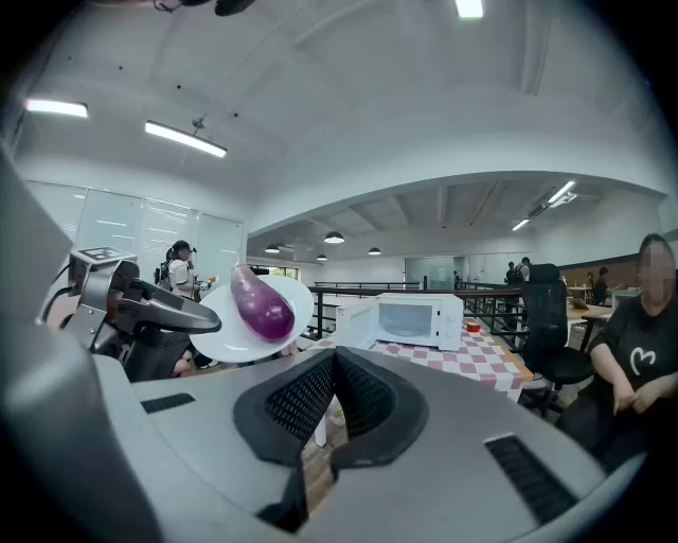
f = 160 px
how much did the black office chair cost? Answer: can't tell from the photo
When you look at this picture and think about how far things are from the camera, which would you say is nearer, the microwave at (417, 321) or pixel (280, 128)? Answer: microwave at (417, 321)
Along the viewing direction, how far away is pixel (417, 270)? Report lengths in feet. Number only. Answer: 22.1
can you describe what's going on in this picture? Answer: a wide fisheye view from a gripper shows another robot gripper holding a white plate with a purple eggplant on it, near an open white microwave on a checkered tablecloth, with a few people around a big indoor space.
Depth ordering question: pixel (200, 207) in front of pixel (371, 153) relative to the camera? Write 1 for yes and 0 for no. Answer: 0
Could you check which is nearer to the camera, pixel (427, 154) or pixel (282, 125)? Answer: pixel (427, 154)
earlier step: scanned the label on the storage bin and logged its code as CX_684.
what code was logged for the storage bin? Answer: the storage bin's code was logged as CX_684.
